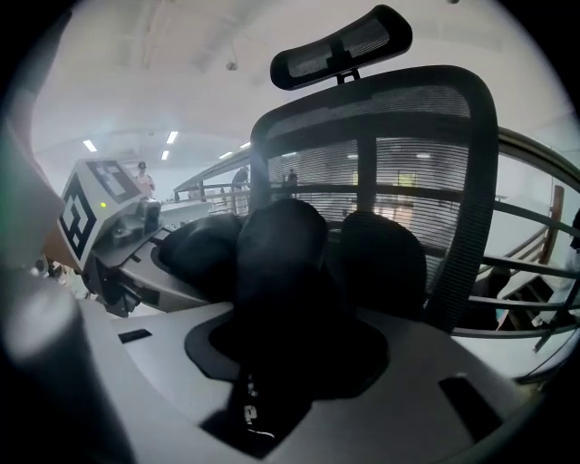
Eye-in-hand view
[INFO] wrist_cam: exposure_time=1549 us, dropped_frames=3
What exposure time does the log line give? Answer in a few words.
1549 us
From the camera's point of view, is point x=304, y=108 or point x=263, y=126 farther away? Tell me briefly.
Checking point x=263, y=126 against point x=304, y=108, the farther from the camera turns out to be point x=263, y=126.
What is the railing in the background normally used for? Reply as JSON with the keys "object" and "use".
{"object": "railing", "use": "keeping people from falling over an edge"}
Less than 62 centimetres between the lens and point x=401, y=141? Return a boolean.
True
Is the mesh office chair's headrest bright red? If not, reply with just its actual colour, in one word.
Black
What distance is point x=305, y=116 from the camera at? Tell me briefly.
Point x=305, y=116 appears at a camera distance of 30.7 centimetres.
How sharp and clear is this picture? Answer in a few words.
Hazy, with dark corners
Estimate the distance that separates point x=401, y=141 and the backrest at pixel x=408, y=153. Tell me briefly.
The vector from point x=401, y=141 to the backrest at pixel x=408, y=153 has a length of 4.0 centimetres.
